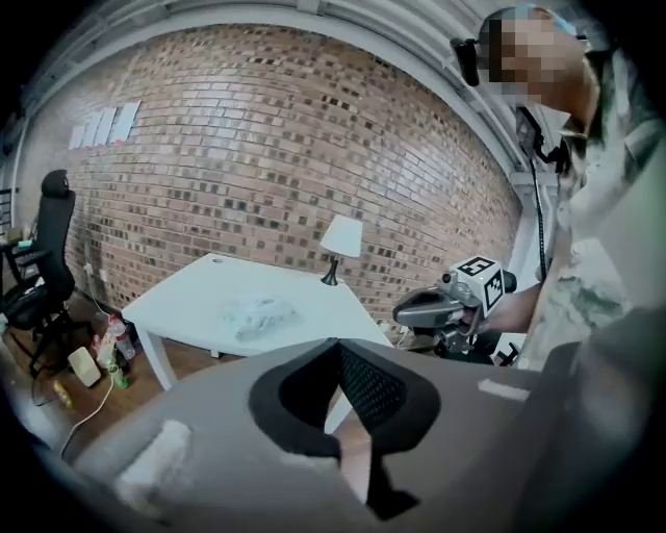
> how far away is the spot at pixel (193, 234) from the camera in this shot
about 674 millimeters
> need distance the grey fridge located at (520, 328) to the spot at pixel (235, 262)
no grey fridge visible
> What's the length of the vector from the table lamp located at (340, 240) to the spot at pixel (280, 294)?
about 351 millimeters
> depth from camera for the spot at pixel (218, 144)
about 572 millimeters
